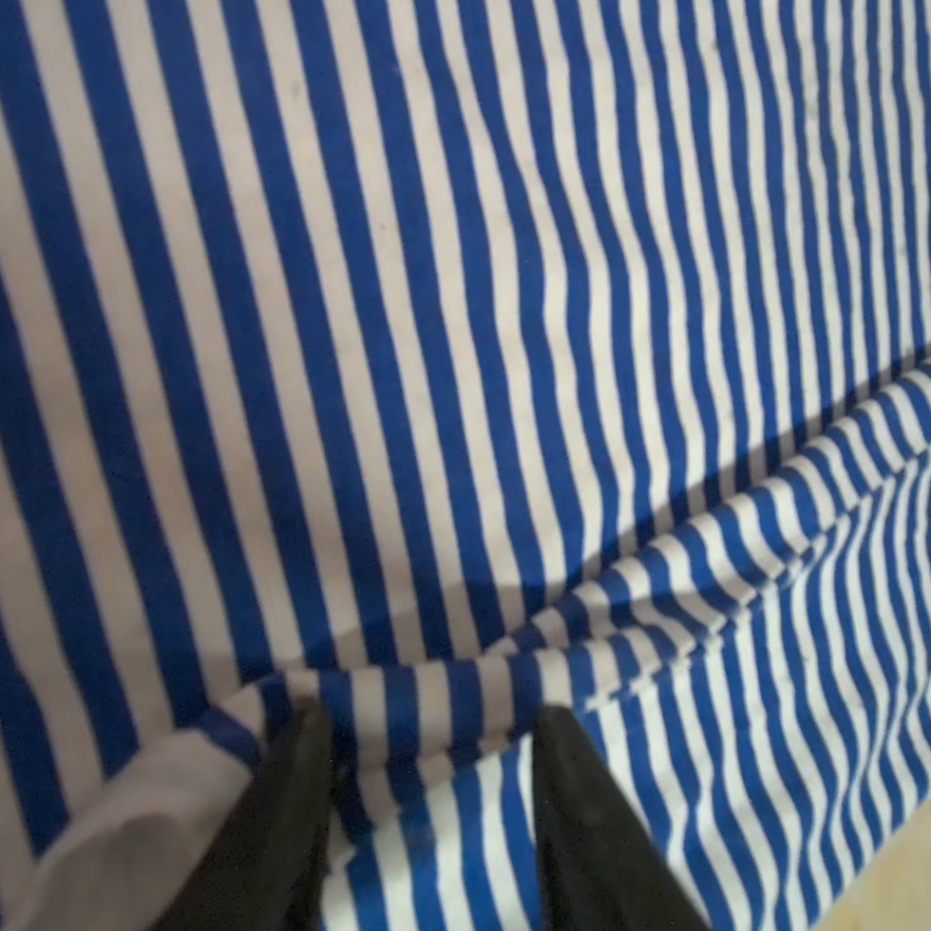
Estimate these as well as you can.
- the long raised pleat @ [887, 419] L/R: right
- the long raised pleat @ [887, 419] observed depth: 6.0 in
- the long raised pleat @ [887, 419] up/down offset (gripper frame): up 0.5 in
